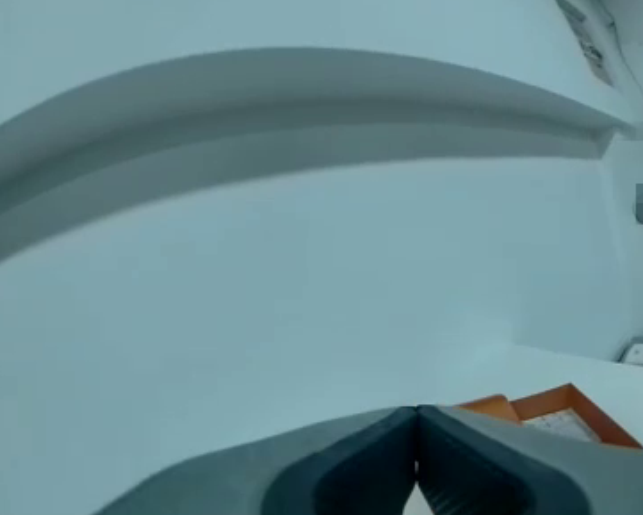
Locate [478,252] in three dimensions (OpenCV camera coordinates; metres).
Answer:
(0.397, -0.020, 0.610)

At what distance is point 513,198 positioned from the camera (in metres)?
0.651

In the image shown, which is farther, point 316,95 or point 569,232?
point 569,232

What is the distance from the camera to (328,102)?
57.3cm

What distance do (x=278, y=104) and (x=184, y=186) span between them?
9.68 inches

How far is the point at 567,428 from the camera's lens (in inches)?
9.62

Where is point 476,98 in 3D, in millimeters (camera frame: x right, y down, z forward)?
(386, -451, 598)

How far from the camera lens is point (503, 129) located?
2.203 ft

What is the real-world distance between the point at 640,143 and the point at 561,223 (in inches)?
40.60

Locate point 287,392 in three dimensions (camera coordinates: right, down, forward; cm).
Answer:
(-7.7, 26.1, 50.8)

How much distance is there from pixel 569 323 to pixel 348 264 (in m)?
0.832

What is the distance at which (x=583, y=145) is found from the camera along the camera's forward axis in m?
0.772

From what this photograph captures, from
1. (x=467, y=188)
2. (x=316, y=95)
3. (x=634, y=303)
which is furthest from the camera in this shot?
(x=634, y=303)

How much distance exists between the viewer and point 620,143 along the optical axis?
743 mm

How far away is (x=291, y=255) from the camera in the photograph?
533 mm

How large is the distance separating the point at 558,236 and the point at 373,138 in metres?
0.711

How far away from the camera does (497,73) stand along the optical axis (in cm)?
47.7

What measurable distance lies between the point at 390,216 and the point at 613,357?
1.281 meters

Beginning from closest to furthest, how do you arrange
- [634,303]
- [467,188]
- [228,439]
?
[228,439] → [467,188] → [634,303]

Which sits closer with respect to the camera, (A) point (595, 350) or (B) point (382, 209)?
(B) point (382, 209)

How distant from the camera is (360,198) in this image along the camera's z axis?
0.568 m

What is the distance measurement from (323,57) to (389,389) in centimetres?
66.5

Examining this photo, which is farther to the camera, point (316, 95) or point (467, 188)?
point (467, 188)
